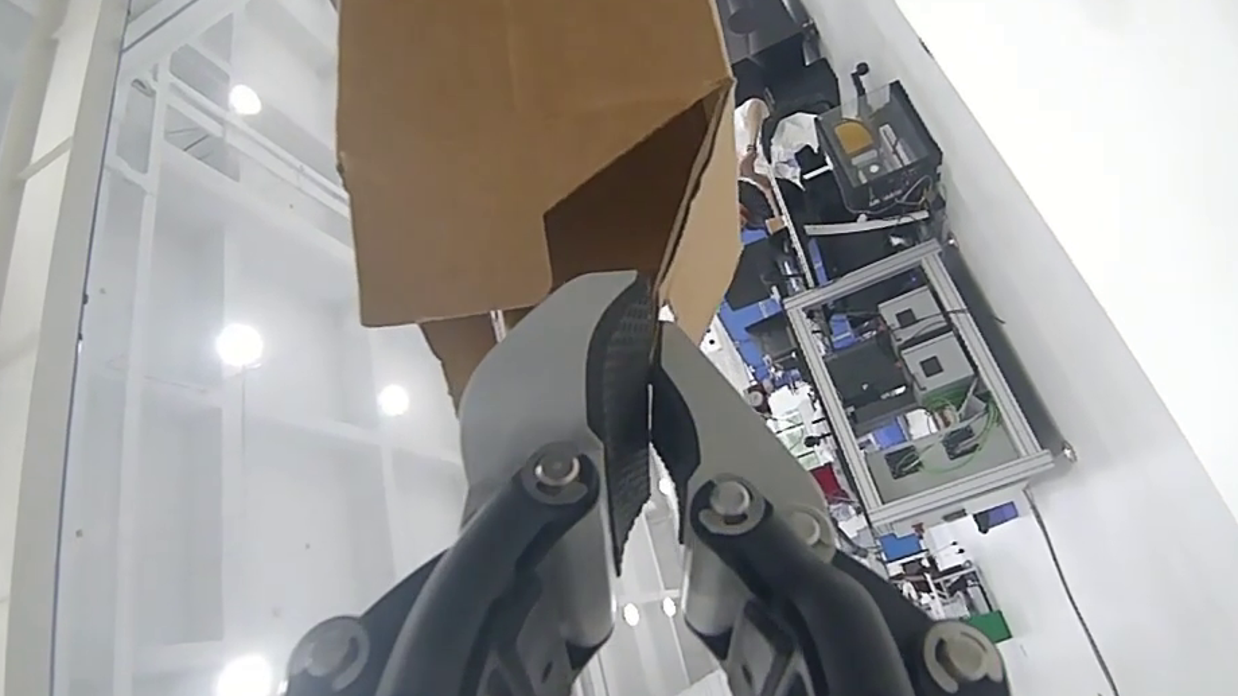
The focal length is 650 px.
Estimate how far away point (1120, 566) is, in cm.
257.7
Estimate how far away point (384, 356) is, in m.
5.99
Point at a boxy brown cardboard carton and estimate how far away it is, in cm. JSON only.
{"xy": [532, 61], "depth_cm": 12.5}
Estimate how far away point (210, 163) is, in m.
5.43
